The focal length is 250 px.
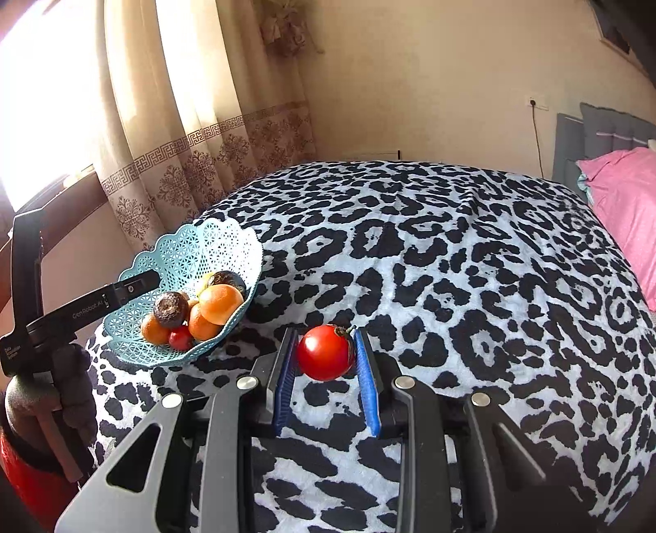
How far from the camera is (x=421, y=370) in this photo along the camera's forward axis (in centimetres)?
18.1

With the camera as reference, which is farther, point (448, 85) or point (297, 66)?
point (297, 66)

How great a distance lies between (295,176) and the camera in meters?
0.525

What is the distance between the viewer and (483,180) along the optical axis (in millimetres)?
392

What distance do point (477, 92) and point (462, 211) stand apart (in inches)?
56.06

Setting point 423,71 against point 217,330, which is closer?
point 217,330

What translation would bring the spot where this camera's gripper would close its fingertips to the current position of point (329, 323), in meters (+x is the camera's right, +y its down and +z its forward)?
(0.002, 0.014, 0.106)

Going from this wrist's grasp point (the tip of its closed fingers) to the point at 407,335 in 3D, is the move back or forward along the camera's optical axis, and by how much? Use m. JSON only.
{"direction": "forward", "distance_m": 0.079}

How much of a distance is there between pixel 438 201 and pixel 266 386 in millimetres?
368

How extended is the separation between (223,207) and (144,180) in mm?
382

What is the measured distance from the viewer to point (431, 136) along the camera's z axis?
134.1cm

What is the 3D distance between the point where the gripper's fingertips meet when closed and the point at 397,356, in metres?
0.095

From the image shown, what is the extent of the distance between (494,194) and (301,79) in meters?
1.576

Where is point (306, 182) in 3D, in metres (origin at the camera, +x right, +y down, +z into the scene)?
(-0.039, -0.180, 0.493)

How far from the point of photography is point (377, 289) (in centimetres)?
25.5

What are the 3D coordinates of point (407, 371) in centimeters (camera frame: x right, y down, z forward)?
(6.5, 8.0, 18.3)

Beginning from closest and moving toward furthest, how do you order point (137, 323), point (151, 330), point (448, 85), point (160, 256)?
point (151, 330), point (137, 323), point (160, 256), point (448, 85)

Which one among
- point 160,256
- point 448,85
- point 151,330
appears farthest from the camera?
point 448,85

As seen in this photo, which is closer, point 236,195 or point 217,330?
point 217,330

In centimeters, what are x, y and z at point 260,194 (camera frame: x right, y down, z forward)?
(-13.1, -15.2, 47.9)

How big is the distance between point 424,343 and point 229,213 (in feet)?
1.281

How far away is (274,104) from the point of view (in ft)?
3.889

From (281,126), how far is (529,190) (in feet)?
4.395

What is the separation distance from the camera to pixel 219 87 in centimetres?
77.9

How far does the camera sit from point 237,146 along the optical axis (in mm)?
978

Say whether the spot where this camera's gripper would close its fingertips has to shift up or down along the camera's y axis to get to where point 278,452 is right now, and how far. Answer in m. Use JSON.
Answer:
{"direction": "down", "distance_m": 0.096}

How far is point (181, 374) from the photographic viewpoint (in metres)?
0.208
